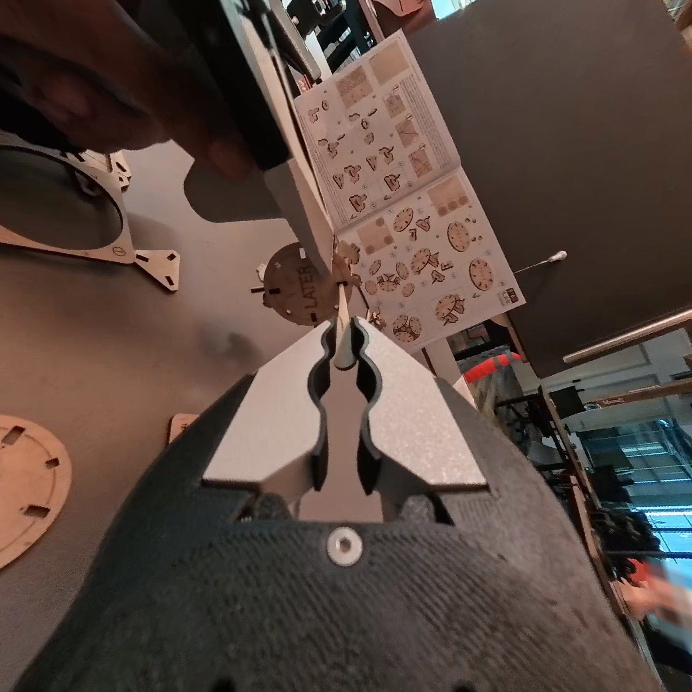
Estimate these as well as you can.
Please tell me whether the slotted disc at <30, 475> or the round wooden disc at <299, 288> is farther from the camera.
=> The round wooden disc.
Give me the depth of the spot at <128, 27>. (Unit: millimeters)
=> 92 mm.
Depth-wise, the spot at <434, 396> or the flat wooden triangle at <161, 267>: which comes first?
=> The spot at <434, 396>.
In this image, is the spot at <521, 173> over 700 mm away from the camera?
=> No.
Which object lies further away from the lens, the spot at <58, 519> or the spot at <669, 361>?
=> The spot at <669, 361>.
